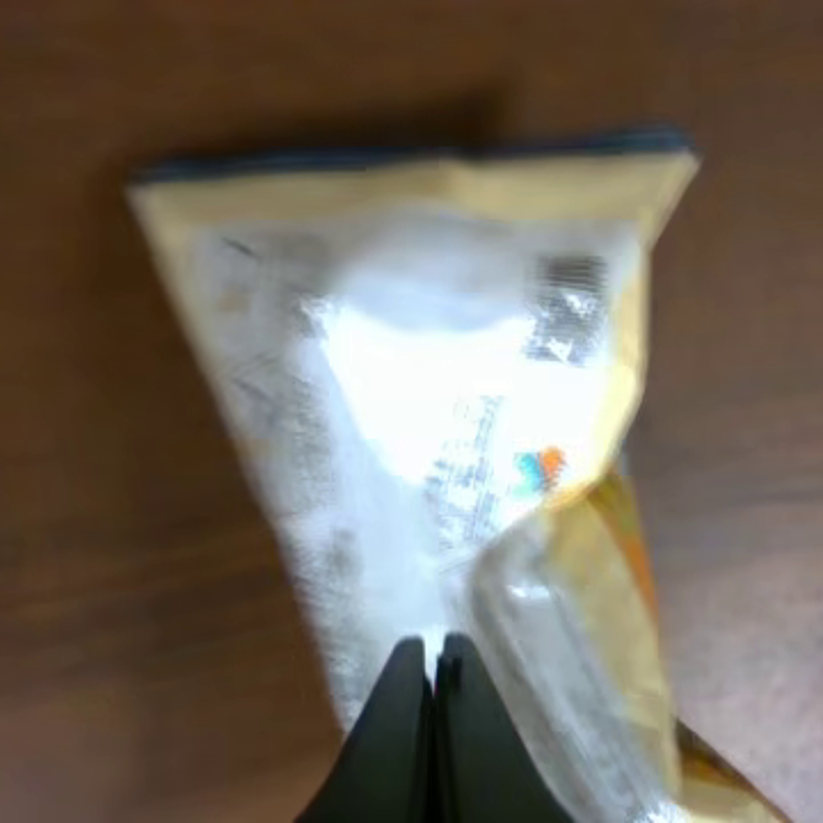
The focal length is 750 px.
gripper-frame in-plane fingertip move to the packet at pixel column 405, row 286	0.3 inches left; 1.0 inches up
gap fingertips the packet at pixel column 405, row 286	3.4 inches
